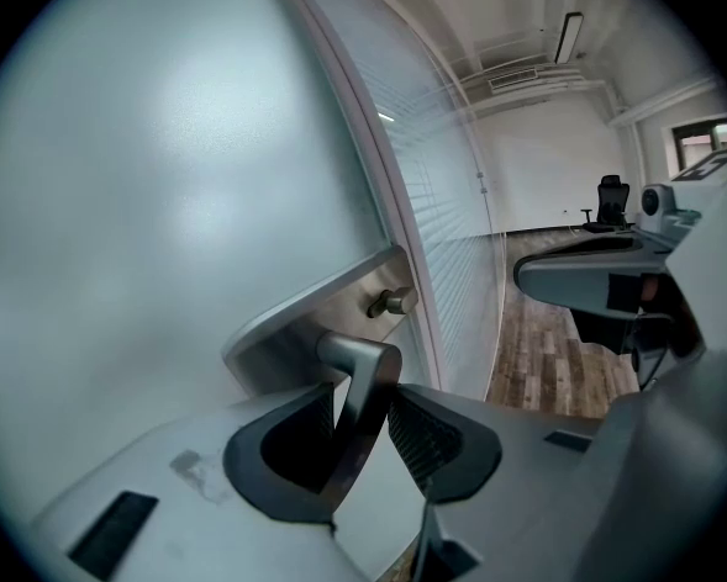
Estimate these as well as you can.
Of the lever at x=373, y=363 and the small lock knob at x=391, y=303, the camera is farther from the small lock knob.
Pixel x=241, y=376 is at a depth of 9.8 centimeters.
The distance between the lens and pixel x=215, y=396 is 9.3 centimeters.
The camera is separated from pixel x=512, y=389 by 82.9 centimeters.
